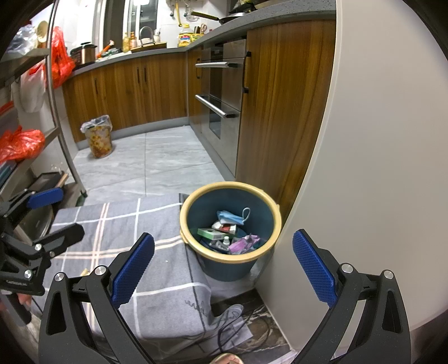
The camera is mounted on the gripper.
### Tell me the distance from the viewpoint to the purple wrapper @ (243, 243). Answer in centimetres.
51.4 centimetres.

### Tell me the distance from the viewpoint to the blue face mask @ (230, 217). Answer in centimetres.
55.1 centimetres.

### Tell me the distance from the viewpoint to the green box @ (208, 232). Answer in centimetres.
51.0 centimetres.

### Tell me the distance from the viewpoint to the steel oven @ (221, 83). Answer in centimetres.
69.7 centimetres.

